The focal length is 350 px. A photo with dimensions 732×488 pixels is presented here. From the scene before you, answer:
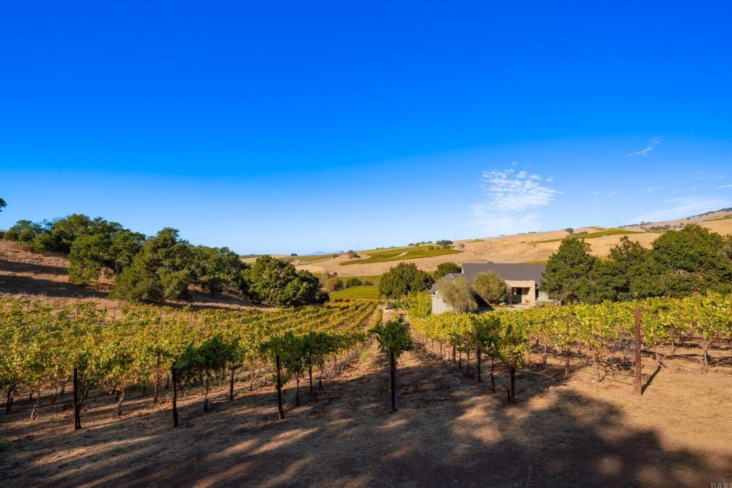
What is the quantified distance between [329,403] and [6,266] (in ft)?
207

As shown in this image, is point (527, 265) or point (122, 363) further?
point (527, 265)

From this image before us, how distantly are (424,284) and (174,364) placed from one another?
63634 mm

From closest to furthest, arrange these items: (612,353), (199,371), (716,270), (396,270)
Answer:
1. (199,371)
2. (612,353)
3. (716,270)
4. (396,270)

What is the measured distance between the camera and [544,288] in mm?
47030

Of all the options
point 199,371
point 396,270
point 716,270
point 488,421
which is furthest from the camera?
point 396,270

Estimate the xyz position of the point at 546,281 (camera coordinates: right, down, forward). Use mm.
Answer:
(26006, 5452, 49975)

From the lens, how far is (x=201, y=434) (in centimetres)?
1206

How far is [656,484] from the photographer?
7.39 meters

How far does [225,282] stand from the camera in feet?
236

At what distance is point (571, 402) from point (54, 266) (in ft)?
243

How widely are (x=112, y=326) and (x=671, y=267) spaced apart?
53.9 metres

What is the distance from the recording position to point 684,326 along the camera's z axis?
15.6m

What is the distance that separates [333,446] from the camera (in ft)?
34.8

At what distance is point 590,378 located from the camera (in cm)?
1605

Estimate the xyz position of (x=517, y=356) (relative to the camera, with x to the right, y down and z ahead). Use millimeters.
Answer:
(7320, 5482, 16642)

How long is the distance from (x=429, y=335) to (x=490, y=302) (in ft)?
104

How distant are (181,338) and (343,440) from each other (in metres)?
13.8

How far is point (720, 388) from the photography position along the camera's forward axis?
13.2 meters

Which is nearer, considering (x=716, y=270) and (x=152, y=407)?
(x=152, y=407)

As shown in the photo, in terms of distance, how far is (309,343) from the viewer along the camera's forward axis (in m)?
17.0

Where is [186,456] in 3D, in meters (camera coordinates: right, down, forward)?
(-5.32, 6.32, 10.19)

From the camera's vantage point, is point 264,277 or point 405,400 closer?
point 405,400
